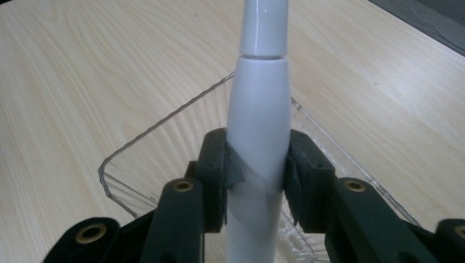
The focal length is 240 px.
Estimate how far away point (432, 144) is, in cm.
22.4
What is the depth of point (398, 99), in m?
0.25
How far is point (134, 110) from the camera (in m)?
0.24
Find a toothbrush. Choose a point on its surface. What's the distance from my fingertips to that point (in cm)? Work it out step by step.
Where the fingertips would meet: at (250, 145), depth ≈ 11.2 cm
Toothbrush: at (259, 113), depth ≈ 8.2 cm
Forward = object depth − fingertip depth = 8.2 − 11.2 = -3.0 cm
Right of the fingertips ≈ 0.1 cm
Down from the fingertips ≈ -1.3 cm
Straight-line distance = √(forward² + right² + down²) = √((-3.0)² + 0.1² + (-1.3)²) = 3.3 cm
